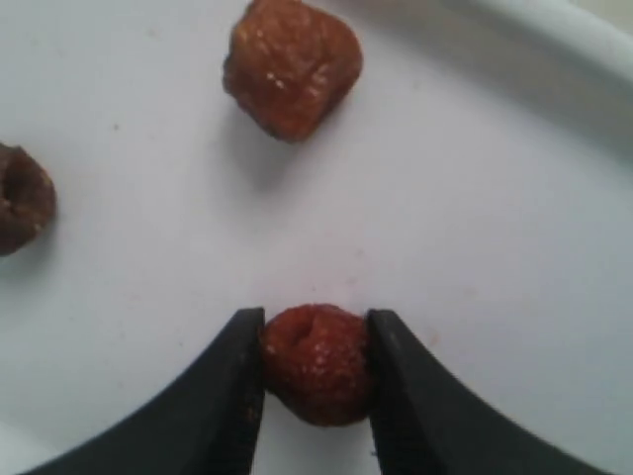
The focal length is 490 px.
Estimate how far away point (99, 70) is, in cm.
10.7
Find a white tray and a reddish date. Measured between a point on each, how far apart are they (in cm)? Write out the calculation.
White tray: at (475, 228), depth ≈ 11.0 cm
Reddish date: at (318, 363), depth ≈ 9.8 cm
Difference in the image plane ≈ 4.4 cm
Depth difference = 11.0 - 9.8 = 1.2 cm
Distance = sqrt(difference in the image plane^2 + depth difference^2) = sqrt(4.4^2 + 1.2^2) = 4.6 cm
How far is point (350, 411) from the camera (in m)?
0.10
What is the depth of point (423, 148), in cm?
10.5
